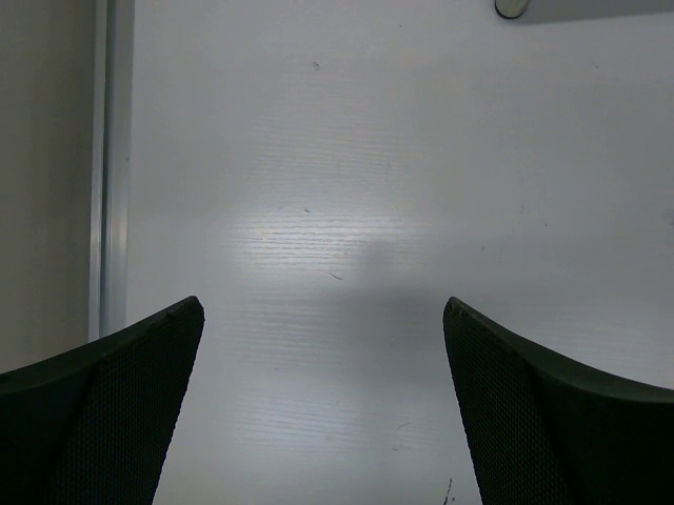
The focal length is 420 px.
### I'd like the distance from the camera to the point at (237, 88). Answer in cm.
33.2 cm

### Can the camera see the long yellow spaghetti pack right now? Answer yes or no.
no

